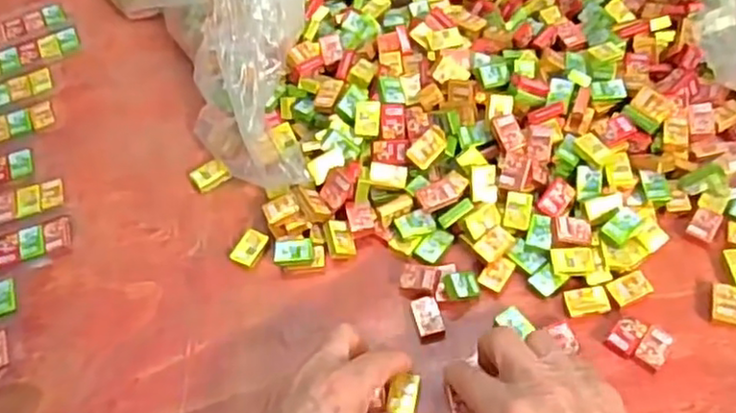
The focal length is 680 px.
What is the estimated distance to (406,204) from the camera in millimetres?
459

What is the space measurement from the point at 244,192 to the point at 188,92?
0.117 metres

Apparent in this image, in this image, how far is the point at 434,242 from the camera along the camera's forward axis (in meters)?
0.454

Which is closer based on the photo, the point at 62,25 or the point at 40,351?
the point at 40,351

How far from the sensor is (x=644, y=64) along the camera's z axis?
0.507 m

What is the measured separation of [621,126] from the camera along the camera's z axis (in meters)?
0.468

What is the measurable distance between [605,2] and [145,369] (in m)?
0.448

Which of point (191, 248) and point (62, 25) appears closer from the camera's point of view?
point (191, 248)

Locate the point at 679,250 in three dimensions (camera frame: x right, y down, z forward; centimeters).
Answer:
(20.8, 2.9, 45.1)

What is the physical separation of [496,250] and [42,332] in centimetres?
30.2

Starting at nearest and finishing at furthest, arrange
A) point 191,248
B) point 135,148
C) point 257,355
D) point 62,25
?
point 257,355, point 191,248, point 135,148, point 62,25

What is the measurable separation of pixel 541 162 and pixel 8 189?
39.2 centimetres

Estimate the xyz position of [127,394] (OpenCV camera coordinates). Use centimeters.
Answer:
(-15.0, 11.7, 42.2)

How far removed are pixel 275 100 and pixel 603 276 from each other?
268 millimetres

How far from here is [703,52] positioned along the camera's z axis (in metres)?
0.504

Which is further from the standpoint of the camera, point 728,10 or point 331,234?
point 728,10

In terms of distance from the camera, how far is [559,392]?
337 mm

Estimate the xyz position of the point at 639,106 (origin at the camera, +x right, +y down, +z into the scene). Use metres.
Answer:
(0.191, -0.071, 0.476)

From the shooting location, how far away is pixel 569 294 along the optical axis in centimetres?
42.8

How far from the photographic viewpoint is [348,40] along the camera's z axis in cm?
53.4

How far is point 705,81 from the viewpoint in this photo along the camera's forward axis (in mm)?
499

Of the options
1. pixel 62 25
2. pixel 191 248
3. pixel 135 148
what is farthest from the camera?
pixel 62 25

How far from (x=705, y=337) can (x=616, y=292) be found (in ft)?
0.190
